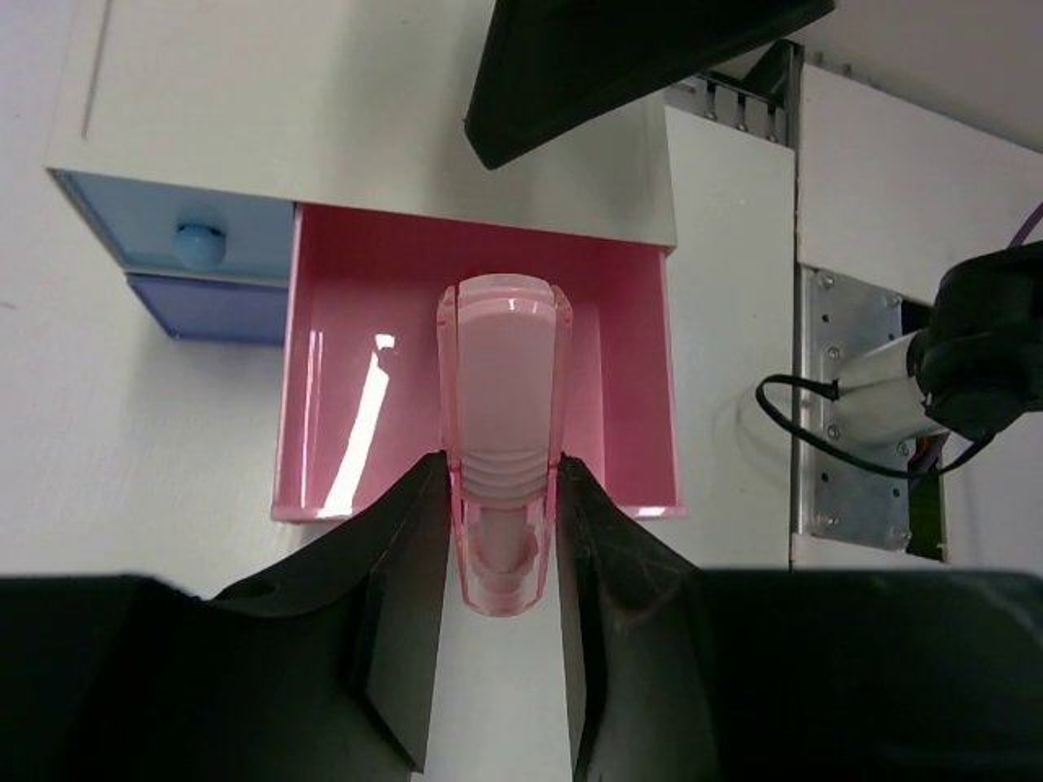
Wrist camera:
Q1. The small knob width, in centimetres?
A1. 2 centimetres.

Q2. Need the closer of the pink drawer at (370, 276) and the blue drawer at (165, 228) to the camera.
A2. The blue drawer.

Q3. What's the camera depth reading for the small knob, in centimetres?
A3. 25 centimetres.

